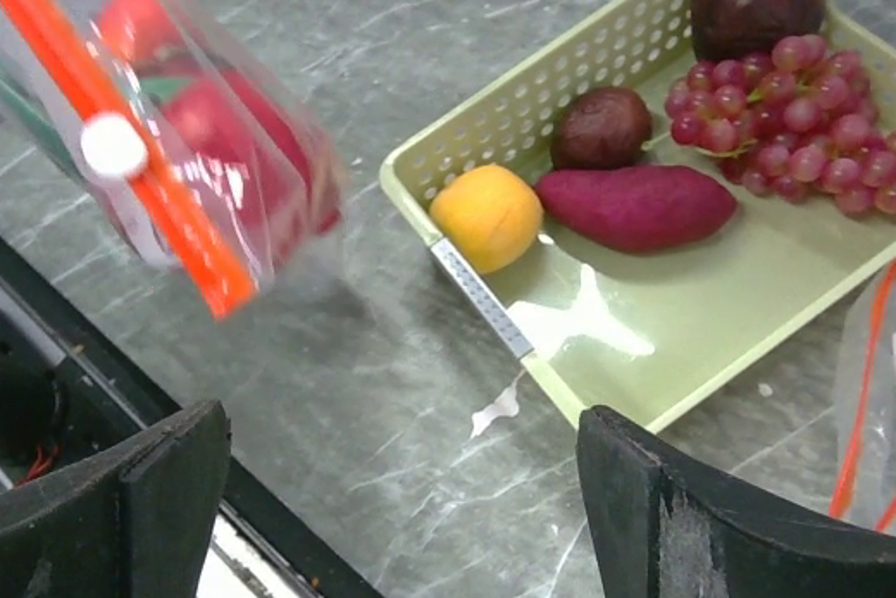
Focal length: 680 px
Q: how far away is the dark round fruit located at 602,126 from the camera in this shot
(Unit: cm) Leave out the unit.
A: 40.2
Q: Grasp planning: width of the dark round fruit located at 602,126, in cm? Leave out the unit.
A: 5.9
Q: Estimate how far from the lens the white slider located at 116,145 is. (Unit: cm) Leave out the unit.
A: 17.2
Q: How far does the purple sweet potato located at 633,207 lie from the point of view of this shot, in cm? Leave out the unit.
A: 38.5
